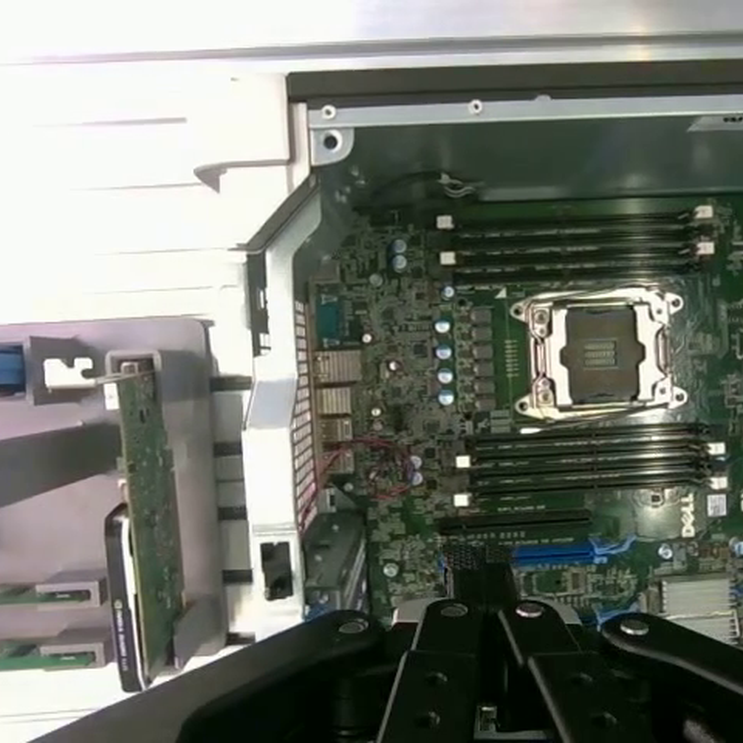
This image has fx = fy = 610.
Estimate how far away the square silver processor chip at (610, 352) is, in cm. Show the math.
Actual span ≈ 8.1 cm
Endpoints: (532, 356), (668, 350)
Apparent span = √((668 − 532)² + (356 − 350)²) = 136 px
Distance from the camera = focal length × actual span / apparent span = 610 × 8.1 / 136 = 36.3 cm
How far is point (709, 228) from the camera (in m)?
0.346
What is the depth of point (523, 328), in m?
0.358
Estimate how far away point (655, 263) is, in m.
0.357
